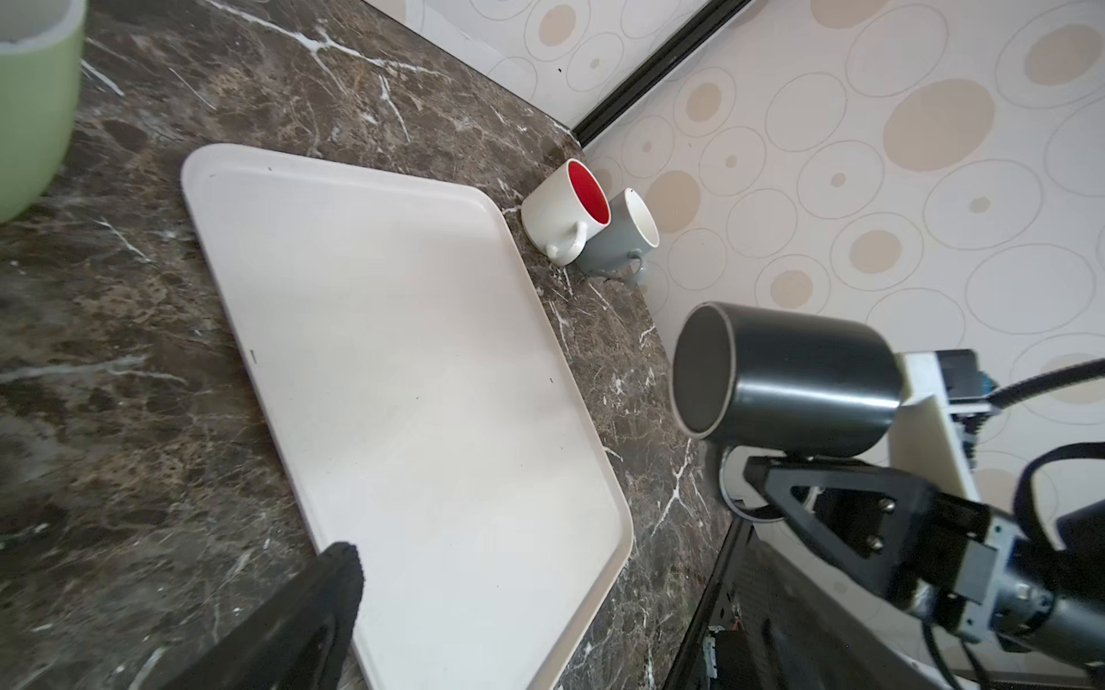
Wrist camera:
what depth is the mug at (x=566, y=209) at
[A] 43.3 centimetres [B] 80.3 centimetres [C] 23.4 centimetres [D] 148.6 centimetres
A
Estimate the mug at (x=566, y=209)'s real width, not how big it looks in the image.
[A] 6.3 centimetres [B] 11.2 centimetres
B
